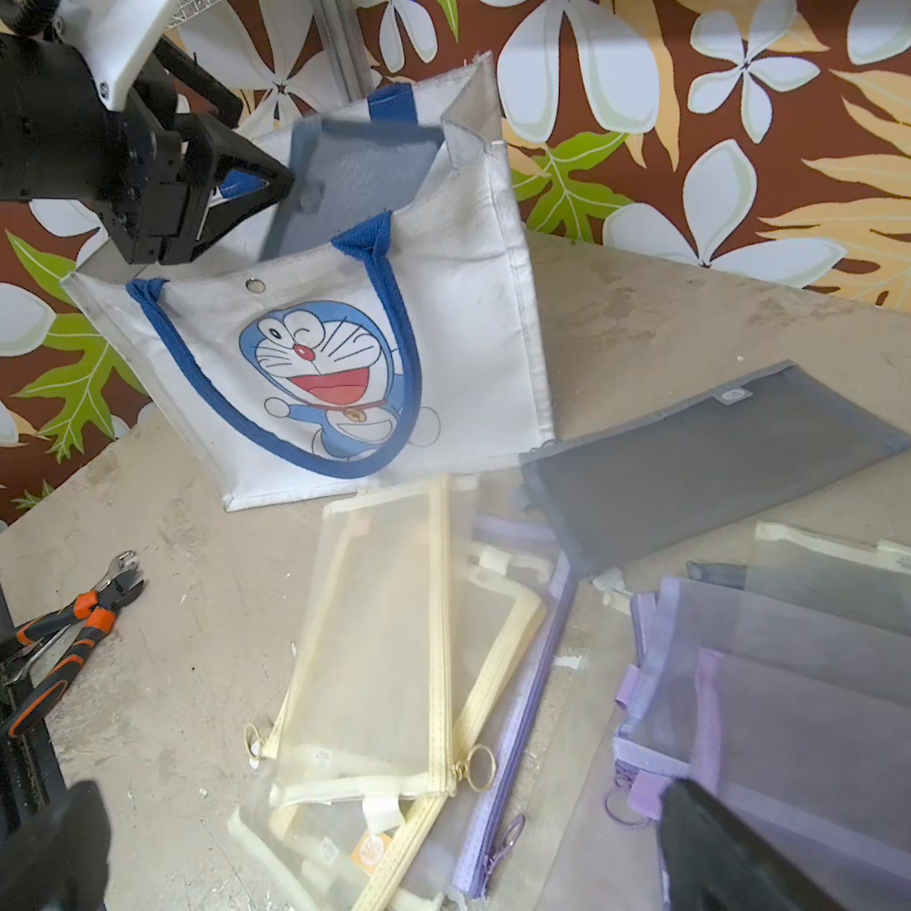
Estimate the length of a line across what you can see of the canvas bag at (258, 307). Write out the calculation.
Actual span ~ 30.4 cm
Opposite edges: (106, 338), (527, 255)
Apparent span = sqrt((527 - 106)**2 + (338 - 255)**2) = 429 px
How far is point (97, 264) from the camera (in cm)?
39.7
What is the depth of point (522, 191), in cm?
67.4
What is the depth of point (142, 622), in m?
0.51
